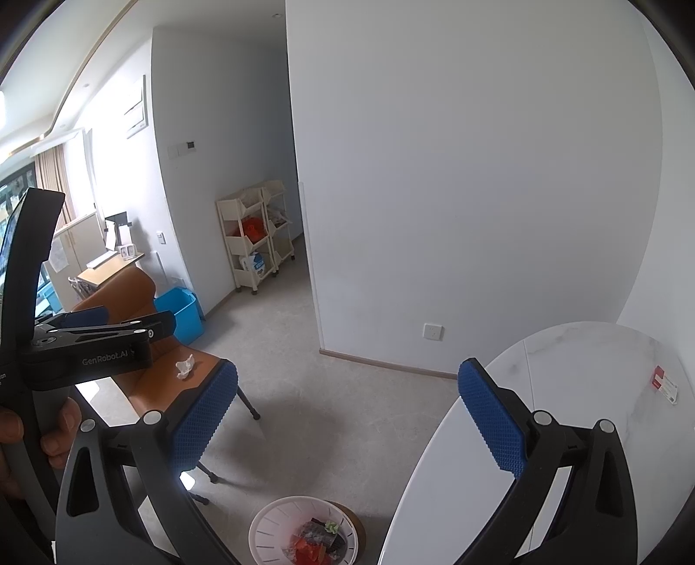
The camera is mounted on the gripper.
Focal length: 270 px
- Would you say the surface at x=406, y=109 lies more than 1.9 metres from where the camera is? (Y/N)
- N
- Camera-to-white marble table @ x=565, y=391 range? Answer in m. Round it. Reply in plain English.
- The range from the camera to the white marble table @ x=565, y=391 is 0.4 metres.
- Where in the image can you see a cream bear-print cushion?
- This image doesn't seem to have a cream bear-print cushion in it.
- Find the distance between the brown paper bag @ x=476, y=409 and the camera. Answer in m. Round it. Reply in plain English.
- No brown paper bag in view, so I can't say.
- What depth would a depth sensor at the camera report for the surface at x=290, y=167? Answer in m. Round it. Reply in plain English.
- The image puts the surface at x=290, y=167 at a depth of 2.7 metres.
